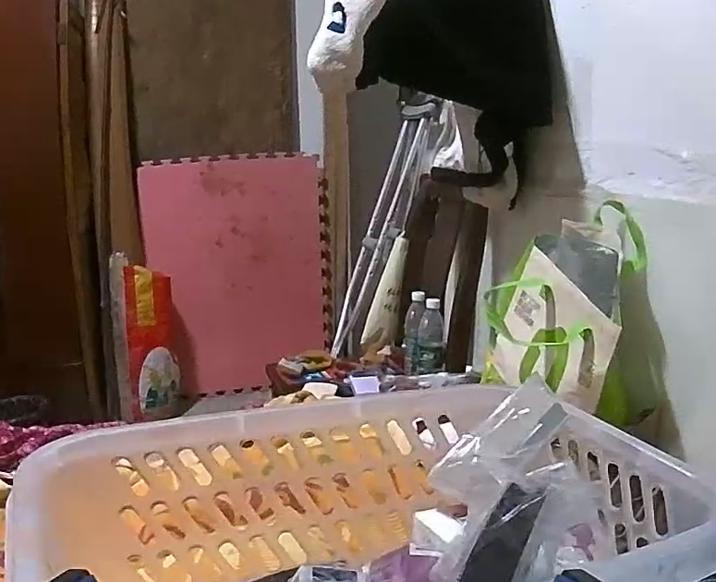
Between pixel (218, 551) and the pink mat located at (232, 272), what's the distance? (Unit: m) about 2.52 meters
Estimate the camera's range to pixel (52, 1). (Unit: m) about 2.04 meters
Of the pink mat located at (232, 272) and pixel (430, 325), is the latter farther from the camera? no
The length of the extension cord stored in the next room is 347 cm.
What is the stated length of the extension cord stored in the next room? The stated length of the extension cord is 347 cm.
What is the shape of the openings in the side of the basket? The openings are elongated slots with rounded ends.
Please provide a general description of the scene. The photo shows a cluttered indoor space with a translucent plastic basket in the foreground holding items in clear plastic packaging. Behind it, a pink mat, wooden boards and a metal crutch lean upright, and two plastic bottles stand close together. A cream bag with green handles rests near a pale wall, and dark fabric hangs above.
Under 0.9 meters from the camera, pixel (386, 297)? no
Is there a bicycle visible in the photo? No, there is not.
